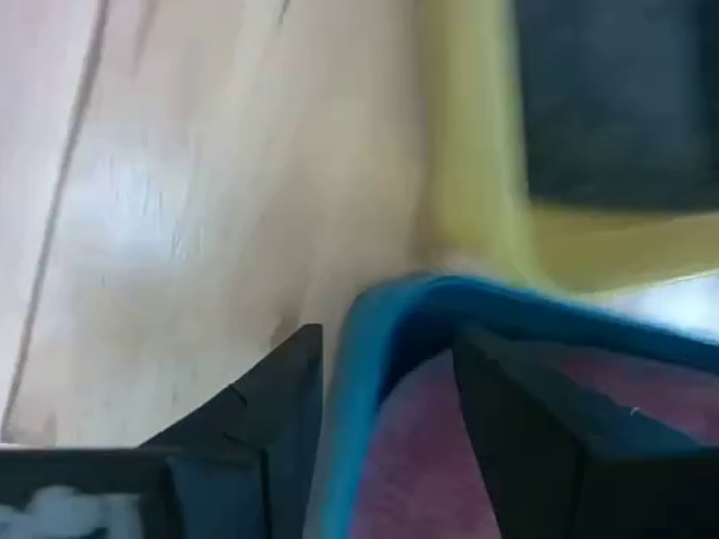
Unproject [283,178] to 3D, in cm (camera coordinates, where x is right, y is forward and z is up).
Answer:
(-2.6, 16.8, 3.1)

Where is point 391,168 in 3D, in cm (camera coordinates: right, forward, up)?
(1.2, 17.7, 3.7)

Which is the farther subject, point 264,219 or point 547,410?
point 264,219

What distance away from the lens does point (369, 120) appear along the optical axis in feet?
0.570

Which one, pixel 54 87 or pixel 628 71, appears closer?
pixel 54 87

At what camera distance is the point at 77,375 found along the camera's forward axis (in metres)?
0.158

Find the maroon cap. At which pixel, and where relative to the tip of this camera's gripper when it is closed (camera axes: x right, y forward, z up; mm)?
(415, 436), offset (7, 35, -31)

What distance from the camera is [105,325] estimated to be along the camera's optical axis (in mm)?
159

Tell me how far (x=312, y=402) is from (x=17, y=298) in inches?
4.69

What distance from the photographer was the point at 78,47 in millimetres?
149

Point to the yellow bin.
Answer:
(475, 150)

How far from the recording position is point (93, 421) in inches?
6.33

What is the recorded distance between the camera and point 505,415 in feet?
0.258

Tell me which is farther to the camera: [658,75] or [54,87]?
[658,75]

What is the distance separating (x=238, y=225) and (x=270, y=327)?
0.037 m

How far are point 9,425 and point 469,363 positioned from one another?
0.496 feet

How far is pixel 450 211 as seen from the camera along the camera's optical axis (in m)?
0.179

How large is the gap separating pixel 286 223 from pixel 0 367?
0.336ft

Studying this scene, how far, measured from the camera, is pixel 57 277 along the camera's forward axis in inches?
6.06
